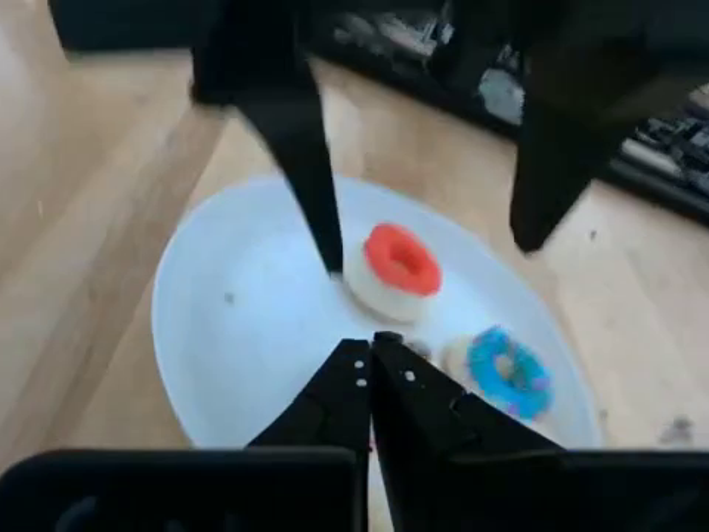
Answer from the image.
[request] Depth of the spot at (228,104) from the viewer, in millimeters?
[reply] 101mm.
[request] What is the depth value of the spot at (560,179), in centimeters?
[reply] 15.0cm.
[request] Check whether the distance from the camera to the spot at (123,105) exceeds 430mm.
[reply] No.
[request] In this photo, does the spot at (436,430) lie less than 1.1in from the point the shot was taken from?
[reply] No.
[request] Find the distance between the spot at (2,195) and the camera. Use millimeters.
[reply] 189mm.
